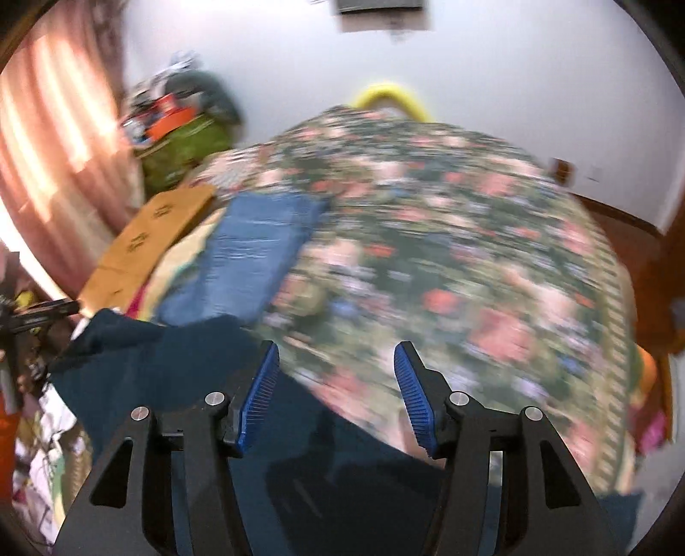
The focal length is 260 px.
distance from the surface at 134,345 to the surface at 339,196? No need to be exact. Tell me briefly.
Roughly 43 centimetres in a straight line.
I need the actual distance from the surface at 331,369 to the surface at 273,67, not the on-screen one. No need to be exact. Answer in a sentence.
That's roughly 149 centimetres.
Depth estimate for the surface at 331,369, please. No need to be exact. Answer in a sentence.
That's 24 centimetres.
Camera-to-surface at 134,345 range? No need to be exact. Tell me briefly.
27 centimetres.
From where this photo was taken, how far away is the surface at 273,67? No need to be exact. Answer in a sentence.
I'd estimate 103 centimetres.
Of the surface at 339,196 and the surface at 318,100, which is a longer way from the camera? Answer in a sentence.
The surface at 318,100 is the more distant one.
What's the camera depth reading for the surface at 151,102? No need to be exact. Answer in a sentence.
I'd estimate 107 centimetres.
